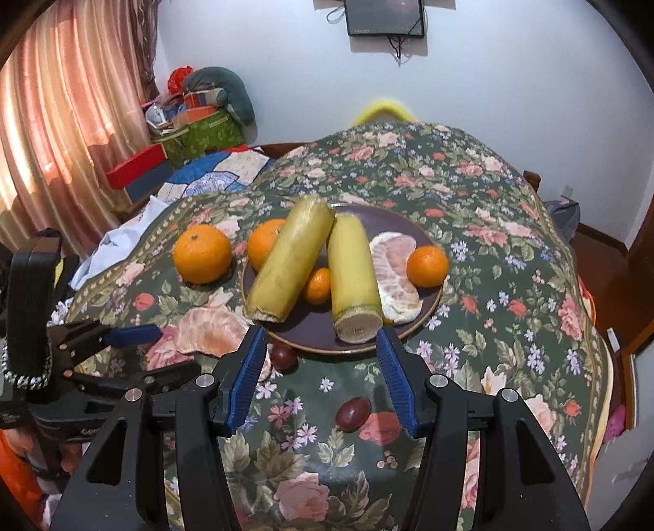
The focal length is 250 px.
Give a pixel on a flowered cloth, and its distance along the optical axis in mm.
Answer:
(491, 253), 239 mm

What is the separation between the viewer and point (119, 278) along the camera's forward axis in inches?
12.11

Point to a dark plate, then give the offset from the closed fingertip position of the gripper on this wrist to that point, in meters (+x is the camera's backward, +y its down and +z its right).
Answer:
(315,339), offset (-0.061, 0.016, -0.004)

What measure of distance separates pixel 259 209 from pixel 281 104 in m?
1.388

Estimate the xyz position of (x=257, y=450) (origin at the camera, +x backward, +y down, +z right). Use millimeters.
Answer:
(-132, 118, -41)

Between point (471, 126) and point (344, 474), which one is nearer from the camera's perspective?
point (344, 474)

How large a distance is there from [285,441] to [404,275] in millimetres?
161

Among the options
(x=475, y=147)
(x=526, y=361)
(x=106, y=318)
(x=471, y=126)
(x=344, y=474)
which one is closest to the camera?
(x=344, y=474)

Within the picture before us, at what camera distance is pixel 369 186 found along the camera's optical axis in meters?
0.454

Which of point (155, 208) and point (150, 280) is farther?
point (155, 208)

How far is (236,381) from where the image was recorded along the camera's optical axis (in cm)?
7.7

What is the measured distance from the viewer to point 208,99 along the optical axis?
1.238 metres

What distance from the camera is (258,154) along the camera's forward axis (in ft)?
3.109

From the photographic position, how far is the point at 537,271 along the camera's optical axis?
21.0cm

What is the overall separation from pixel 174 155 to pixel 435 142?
1.554m

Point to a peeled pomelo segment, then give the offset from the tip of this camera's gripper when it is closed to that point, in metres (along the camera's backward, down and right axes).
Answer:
(395, 274), offset (-0.080, -0.034, 0.063)

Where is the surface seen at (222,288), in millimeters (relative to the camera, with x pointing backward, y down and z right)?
(-251, 18, -102)

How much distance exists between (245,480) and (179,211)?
1.462 ft

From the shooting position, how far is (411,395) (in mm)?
69

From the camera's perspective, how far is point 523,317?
7.31 inches
